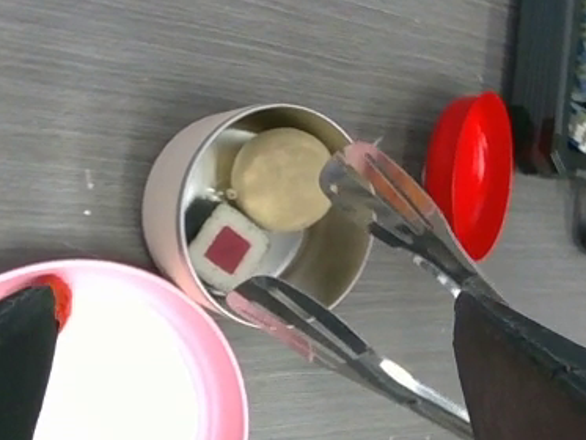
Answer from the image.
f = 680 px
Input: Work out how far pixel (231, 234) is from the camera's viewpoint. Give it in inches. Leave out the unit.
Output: 14.5
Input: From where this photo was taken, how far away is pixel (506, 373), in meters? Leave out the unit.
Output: 0.118
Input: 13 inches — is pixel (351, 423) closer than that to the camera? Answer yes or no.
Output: No
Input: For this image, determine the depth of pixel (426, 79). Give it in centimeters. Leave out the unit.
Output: 47.2
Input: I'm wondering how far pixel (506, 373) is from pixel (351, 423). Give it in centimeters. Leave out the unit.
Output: 35.7
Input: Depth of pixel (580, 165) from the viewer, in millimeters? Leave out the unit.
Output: 481
